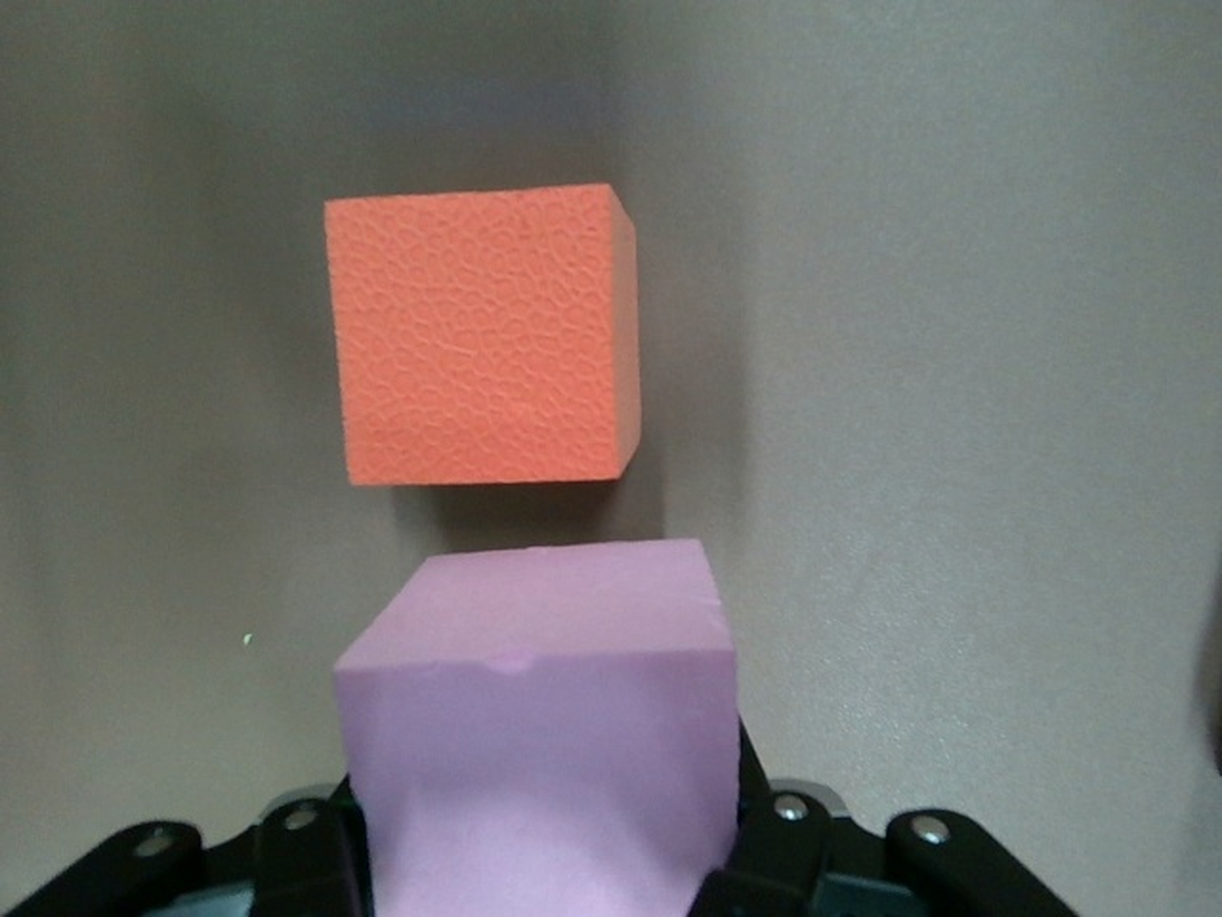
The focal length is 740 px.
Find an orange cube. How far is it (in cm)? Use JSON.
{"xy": [484, 333], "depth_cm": 15.0}
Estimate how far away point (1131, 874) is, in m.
0.21
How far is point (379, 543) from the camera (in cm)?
22.5
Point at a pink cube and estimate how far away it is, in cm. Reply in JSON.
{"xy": [545, 719], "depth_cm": 10.6}
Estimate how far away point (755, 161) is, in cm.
19.6
